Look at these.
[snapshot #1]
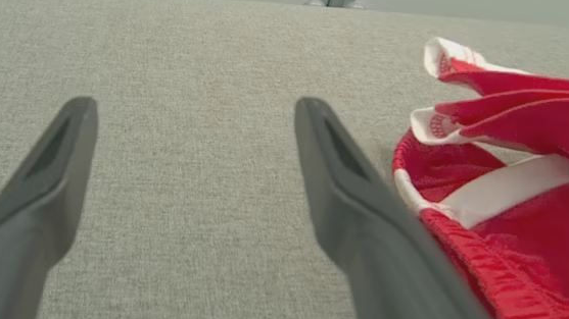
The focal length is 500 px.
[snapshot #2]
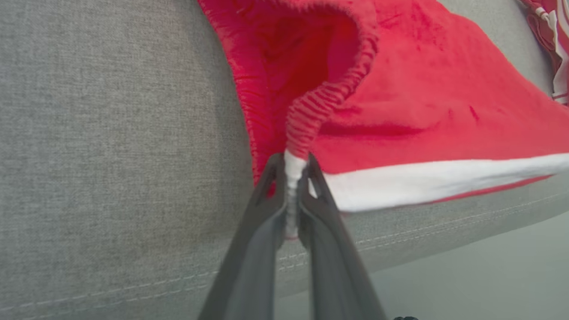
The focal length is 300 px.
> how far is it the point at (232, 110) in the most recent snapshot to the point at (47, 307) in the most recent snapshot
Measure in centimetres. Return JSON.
{"result_cm": 11.9}
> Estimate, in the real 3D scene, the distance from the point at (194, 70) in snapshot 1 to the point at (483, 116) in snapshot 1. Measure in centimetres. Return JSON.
{"result_cm": 17.1}
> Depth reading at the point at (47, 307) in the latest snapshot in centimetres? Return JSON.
{"result_cm": 11.7}
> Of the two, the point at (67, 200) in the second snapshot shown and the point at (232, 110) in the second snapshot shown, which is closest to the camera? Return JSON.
{"result": "point at (67, 200) in the second snapshot shown"}
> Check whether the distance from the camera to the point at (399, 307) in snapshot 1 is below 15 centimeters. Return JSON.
{"result": true}
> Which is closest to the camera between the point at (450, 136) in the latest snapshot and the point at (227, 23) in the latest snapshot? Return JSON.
{"result": "point at (227, 23) in the latest snapshot"}
